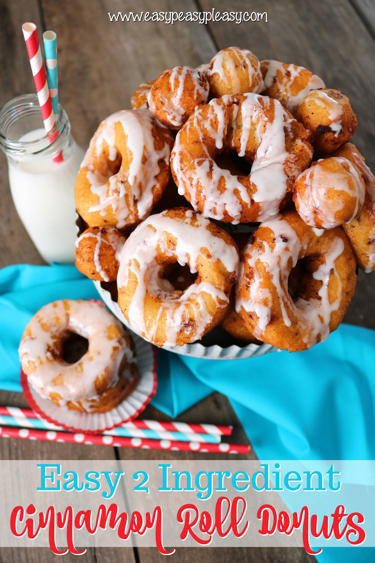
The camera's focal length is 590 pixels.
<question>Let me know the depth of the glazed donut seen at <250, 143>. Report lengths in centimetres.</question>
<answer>31.5 centimetres, roughly.</answer>
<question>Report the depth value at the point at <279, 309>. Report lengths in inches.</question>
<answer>Roughly 11.9 inches from the viewpoint.</answer>
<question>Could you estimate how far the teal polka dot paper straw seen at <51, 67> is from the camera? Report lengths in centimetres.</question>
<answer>It's roughly 35.1 centimetres from the lens.</answer>
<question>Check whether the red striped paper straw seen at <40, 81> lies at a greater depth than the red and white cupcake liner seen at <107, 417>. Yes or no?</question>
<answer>no</answer>
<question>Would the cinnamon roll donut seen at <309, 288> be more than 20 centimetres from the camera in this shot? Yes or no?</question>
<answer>yes</answer>
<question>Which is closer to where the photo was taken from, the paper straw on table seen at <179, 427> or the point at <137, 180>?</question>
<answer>The point at <137, 180> is the nearer one.</answer>
